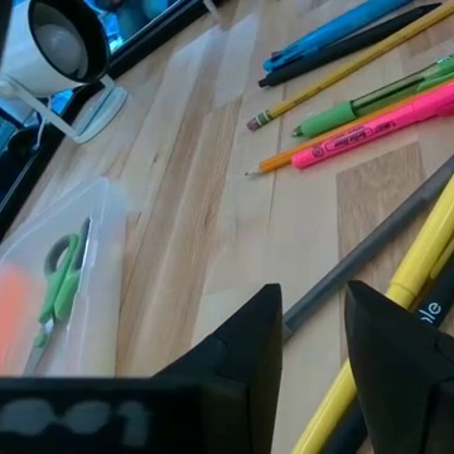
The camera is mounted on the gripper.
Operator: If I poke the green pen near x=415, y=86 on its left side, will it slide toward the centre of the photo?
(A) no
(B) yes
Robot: A
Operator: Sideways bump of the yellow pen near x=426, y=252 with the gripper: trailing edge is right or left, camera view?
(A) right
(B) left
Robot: B
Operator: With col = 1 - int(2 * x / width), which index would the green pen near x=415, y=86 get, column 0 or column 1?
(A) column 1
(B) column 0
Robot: B
